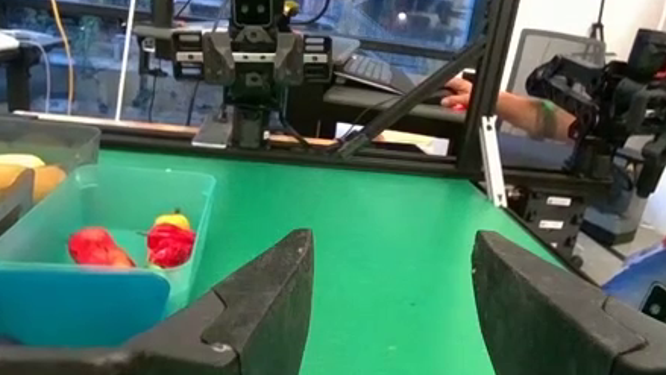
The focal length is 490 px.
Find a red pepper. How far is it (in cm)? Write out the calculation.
Pixel: (170, 240)
Opposite edges: (147, 245), (193, 245)
Size in pixels = 193 - 147 = 46 px
True size ~ 4.0 cm
Depth = focal length * true size / size in pixels = 490 * 4.0 / 46 = 42.6 cm
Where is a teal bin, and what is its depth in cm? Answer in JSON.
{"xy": [109, 196], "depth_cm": 47.6}
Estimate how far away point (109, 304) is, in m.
0.305
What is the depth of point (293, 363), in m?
0.084
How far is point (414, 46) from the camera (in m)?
3.447
